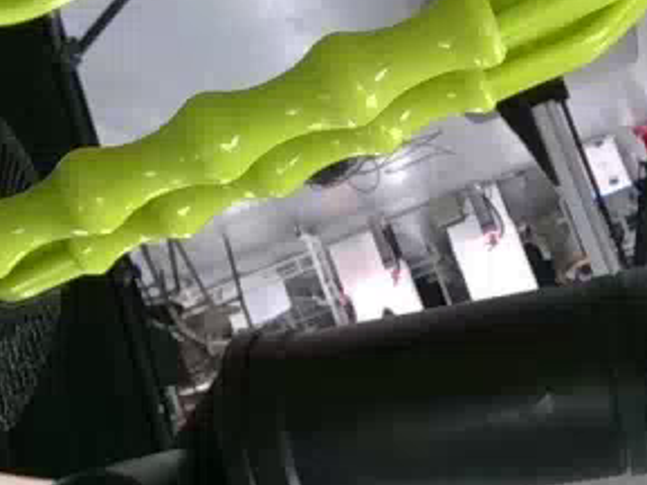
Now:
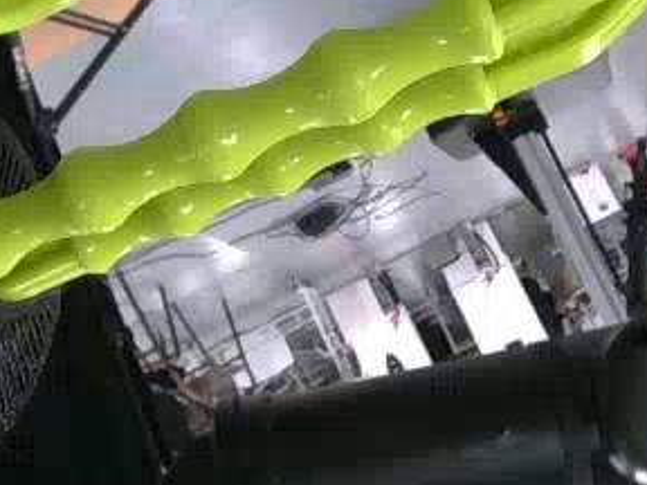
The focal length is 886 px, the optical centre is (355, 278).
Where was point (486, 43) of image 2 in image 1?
moved
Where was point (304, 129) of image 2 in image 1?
moved
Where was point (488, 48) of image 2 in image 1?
moved
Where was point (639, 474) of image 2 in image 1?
moved
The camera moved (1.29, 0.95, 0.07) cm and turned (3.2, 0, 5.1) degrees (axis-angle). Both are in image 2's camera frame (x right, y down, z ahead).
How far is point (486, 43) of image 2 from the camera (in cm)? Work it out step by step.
Same point in image 1: it moved, so can't triangulate
Depth by eye: about 15.6 cm
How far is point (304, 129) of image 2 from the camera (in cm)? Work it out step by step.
Same point in image 1: it moved, so can't triangulate
Depth by eye: about 15.6 cm
